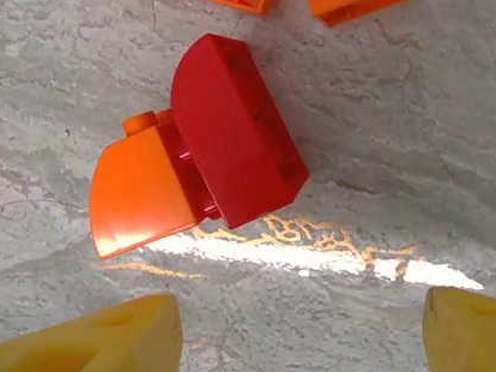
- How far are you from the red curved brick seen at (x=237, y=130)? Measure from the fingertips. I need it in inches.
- Around 1.8 inches.
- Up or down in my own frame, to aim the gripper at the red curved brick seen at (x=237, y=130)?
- Up.
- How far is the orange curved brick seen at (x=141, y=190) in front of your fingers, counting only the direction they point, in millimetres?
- Around 37 millimetres.
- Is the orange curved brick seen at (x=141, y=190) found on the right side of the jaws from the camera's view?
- No.
